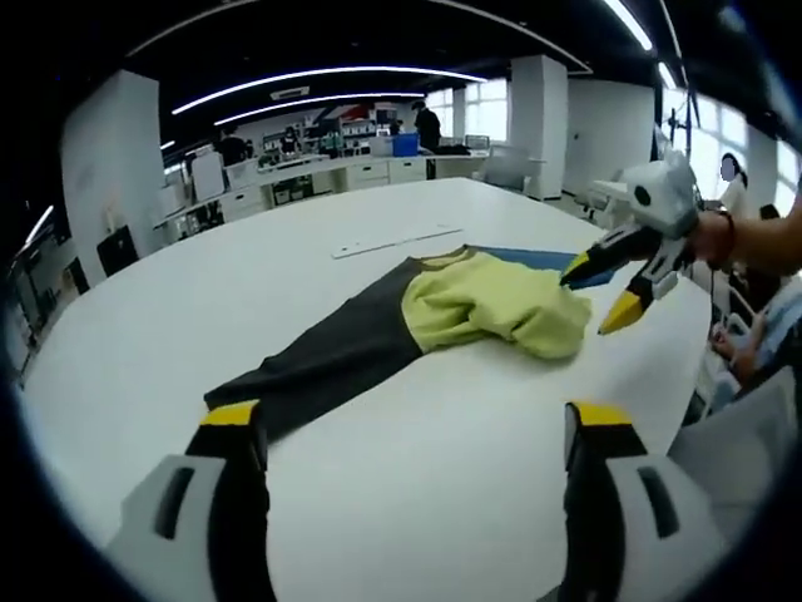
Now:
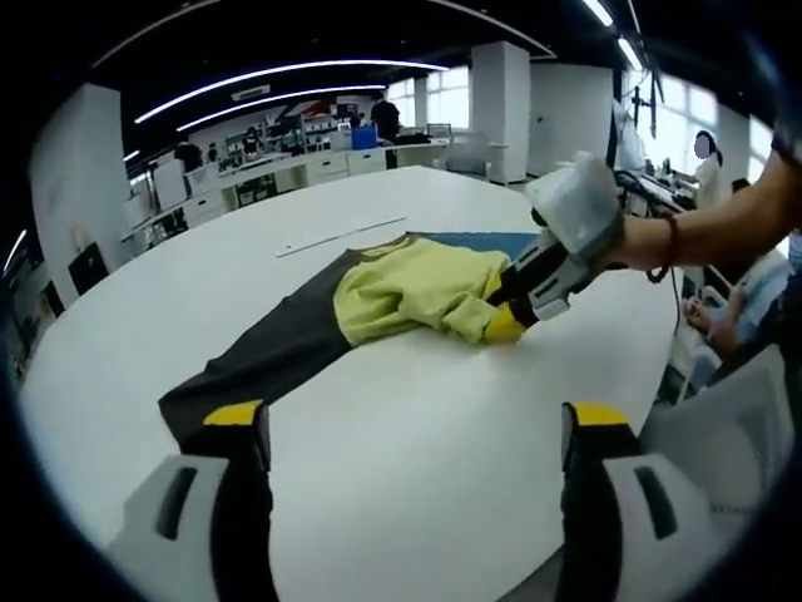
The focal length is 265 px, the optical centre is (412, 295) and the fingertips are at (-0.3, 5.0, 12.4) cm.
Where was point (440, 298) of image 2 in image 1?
[508, 311]
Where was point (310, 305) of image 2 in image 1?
[376, 309]
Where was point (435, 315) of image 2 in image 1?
[506, 327]
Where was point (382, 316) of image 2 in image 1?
[454, 325]
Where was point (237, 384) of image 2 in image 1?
[297, 384]
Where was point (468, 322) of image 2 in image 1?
[537, 335]
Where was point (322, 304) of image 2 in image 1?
[390, 309]
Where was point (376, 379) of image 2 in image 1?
[448, 385]
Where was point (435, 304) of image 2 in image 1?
[504, 316]
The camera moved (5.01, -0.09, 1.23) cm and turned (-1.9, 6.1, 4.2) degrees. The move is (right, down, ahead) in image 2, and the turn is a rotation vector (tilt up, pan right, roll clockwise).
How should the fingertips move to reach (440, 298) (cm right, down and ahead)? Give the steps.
In image 1: (508, 311)
Lens distortion: too large to triangulate
Depth by eye ≈ 29.3 cm
Right of the camera = (x - centre x) * depth / focal length = (440 - 412) * 29.3 / 265 = 3.1 cm
Down from the camera = (y - centre y) * depth / focal length = (298 - 295) * 29.3 / 265 = 0.3 cm
From the fingertips = (right, down, depth) - fingertips = (3.1, 0.3, 29.3) - (-0.3, 5.0, 12.4) = (3.4, -4.7, 16.9) cm
Between the fingers? no
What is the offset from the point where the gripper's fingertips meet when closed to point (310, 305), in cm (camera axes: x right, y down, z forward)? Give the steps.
In image 1: (376, 309)
Lens distortion: too large to triangulate
Depth by eye ≈ 33.0 cm
Right of the camera ≈ -13.5 cm
Down from the camera ≈ 1.3 cm
From the fingertips = (right, down, depth) - fingertips = (-13.5, 1.3, 33.0) - (-0.3, 5.0, 12.4) = (-13.2, -3.7, 20.6) cm
Between the fingers? no
